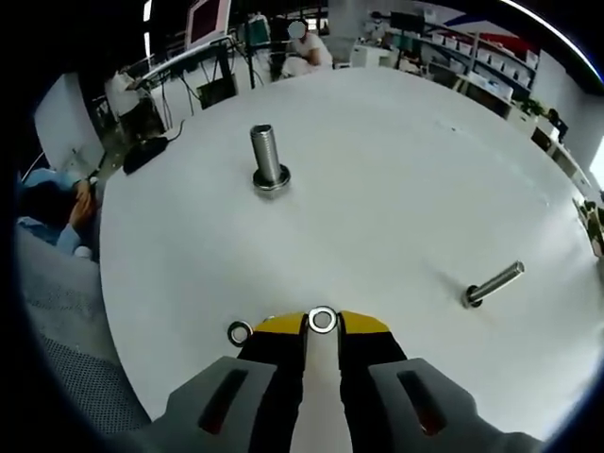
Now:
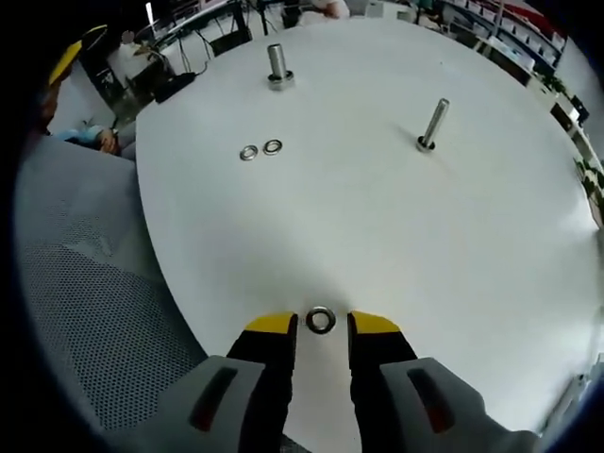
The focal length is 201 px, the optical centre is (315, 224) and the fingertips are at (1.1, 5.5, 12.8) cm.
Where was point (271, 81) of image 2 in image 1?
[258, 185]
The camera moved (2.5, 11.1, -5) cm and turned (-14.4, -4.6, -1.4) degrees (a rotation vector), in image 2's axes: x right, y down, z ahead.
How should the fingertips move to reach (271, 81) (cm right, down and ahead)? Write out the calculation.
Same point in image 1: (258, 185)
Lens distortion: too large to triangulate
Depth by eye: about 21.0 cm
Right of the camera: about -5.8 cm
Down from the camera: about -18.9 cm
From the fingertips = (right, down, depth) - fingertips = (-5.8, -18.9, 21.0) - (1.1, 5.5, 12.8) = (-6.9, -24.4, 8.2) cm
Between the fingers? no
